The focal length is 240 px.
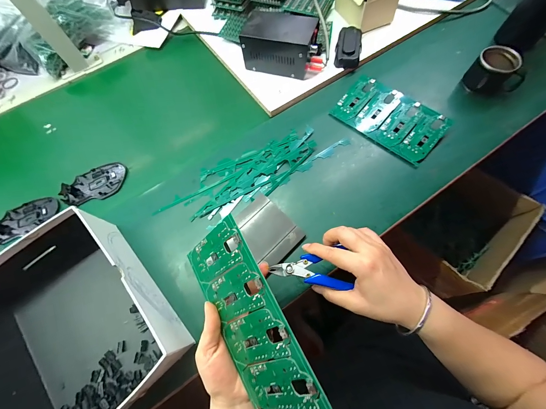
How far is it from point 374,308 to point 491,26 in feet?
2.22

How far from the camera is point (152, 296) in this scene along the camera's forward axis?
324 mm

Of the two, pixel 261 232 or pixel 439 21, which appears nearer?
pixel 261 232

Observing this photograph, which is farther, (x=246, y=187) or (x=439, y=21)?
(x=439, y=21)

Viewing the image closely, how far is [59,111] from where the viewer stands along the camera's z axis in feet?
1.91

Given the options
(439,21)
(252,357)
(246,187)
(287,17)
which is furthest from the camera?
(439,21)

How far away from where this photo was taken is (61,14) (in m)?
0.54

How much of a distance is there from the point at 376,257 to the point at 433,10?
0.65 m

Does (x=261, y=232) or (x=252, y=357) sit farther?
(x=261, y=232)

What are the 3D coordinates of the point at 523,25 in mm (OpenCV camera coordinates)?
(469, -334, 449)

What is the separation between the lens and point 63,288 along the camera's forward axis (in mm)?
380

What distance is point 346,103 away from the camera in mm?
467

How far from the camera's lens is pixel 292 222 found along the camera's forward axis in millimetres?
386

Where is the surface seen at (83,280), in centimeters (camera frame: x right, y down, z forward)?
(-29.6, 11.9, 37.6)

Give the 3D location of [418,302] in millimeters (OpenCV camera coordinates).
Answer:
(155, 105, 255)

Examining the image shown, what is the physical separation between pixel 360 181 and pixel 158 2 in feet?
2.35

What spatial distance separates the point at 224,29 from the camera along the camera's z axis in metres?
0.56

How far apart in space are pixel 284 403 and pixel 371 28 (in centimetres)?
69.6

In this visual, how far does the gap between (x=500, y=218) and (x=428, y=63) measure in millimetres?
589

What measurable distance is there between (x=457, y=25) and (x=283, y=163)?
52.3 centimetres

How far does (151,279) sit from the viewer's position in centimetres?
36.6

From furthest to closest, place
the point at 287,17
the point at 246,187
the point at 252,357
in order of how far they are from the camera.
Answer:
the point at 287,17 → the point at 246,187 → the point at 252,357

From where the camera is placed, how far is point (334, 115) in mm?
466
